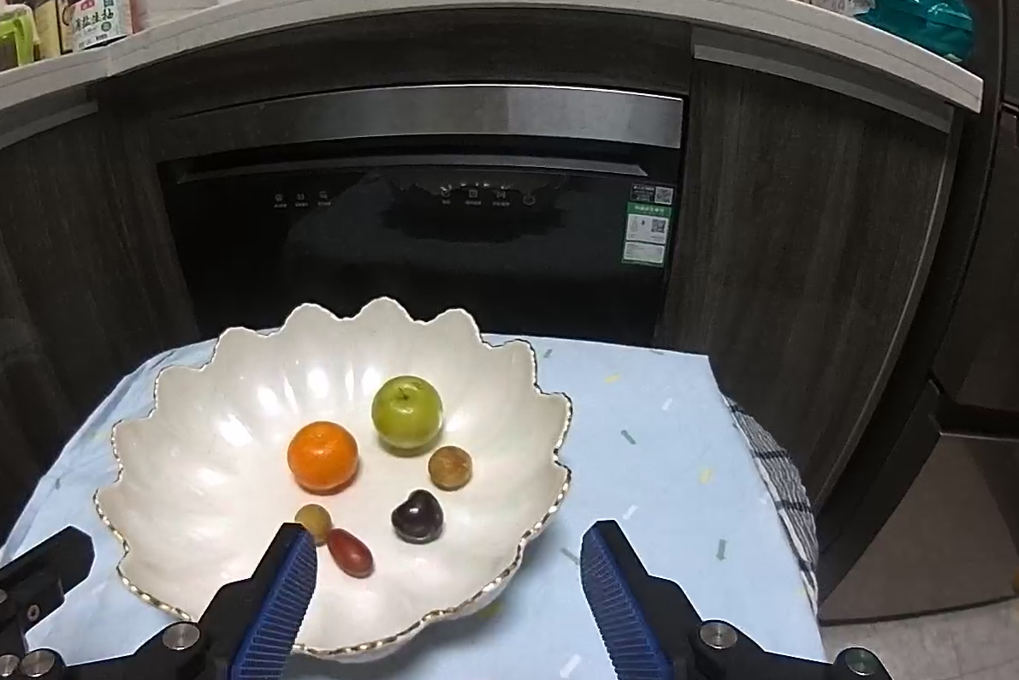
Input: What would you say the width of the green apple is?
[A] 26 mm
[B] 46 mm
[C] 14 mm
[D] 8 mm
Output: [B] 46 mm
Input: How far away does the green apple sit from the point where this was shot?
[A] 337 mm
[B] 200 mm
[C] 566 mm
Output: [A] 337 mm
